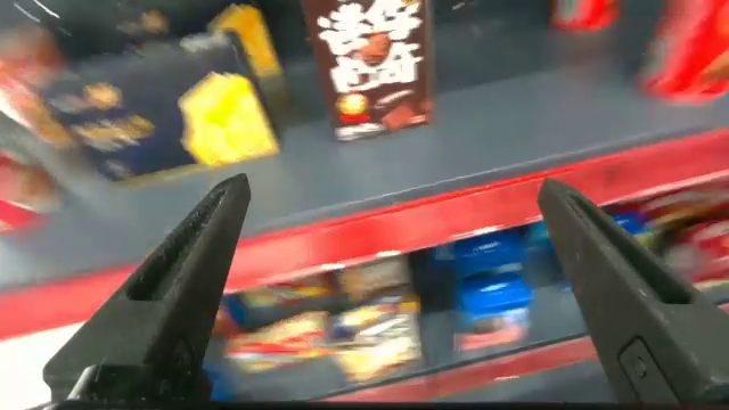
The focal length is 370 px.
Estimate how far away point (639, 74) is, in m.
0.339
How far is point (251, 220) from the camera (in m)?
0.286
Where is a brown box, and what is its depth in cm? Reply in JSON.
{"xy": [370, 63], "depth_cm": 29.2}
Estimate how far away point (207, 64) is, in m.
0.280
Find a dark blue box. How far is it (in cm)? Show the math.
Location: (160, 120)
Endpoints: (63, 126), (259, 91)
Size in pixels = √((259 - 63)² + (126 - 91)²) = 199 px
Actual size ≈ 16.0 cm
Depth = focal length · actual size / size in pixels = 370 · 16.0 / 199 = 29.7 cm
